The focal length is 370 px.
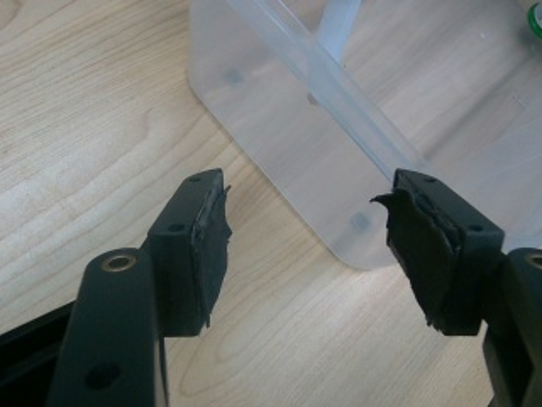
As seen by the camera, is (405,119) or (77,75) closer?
(77,75)

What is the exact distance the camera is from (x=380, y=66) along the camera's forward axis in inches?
10.43

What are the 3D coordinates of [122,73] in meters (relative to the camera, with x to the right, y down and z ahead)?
(-0.086, -0.075, 0.215)

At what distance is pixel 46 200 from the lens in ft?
0.611

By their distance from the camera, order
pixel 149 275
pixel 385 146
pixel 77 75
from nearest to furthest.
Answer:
pixel 149 275 → pixel 385 146 → pixel 77 75

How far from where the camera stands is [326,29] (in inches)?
4.74

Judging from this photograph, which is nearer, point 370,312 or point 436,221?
point 436,221

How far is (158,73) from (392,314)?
198mm

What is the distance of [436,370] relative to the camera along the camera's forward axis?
20.9 cm

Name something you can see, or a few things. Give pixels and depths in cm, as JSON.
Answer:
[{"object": "box", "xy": [297, 160], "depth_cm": 18.3}]

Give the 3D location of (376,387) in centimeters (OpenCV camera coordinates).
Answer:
(5.8, 10.1, 19.8)

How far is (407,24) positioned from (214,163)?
197mm

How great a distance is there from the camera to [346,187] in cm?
16.8

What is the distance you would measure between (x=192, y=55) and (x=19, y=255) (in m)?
0.130

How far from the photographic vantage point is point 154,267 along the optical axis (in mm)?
79

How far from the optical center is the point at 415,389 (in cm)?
20.3

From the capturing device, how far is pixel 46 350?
68 mm

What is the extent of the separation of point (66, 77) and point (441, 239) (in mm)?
212
